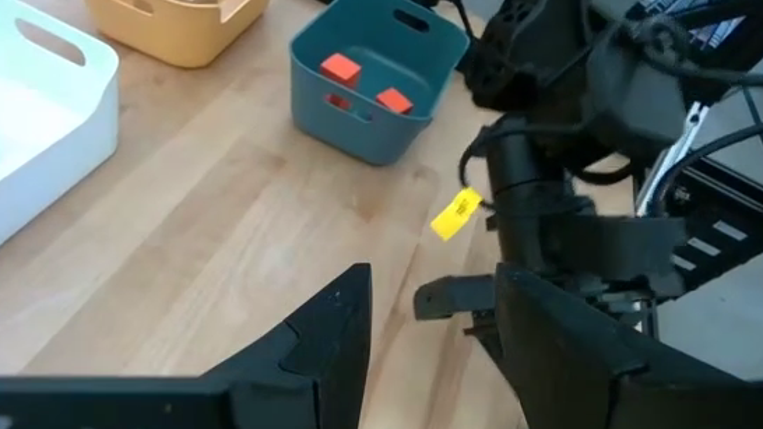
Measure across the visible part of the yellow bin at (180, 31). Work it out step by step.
Real span ≈ 16.6 cm
Opposite edges: (91, 11), (262, 11)
Span in the image = 262 − 91 = 171 px
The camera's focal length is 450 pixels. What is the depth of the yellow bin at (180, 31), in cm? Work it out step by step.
Depth = focal length × real span ÷ span in the image = 450 × 16.6 ÷ 171 = 43.7 cm
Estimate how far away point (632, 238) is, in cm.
23.5
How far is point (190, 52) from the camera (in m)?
0.427
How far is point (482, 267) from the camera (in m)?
0.415
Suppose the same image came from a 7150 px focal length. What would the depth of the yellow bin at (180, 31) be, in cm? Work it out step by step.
Depth = focal length × real span ÷ span in the image = 7150 × 16.6 ÷ 171 = 694.1 cm
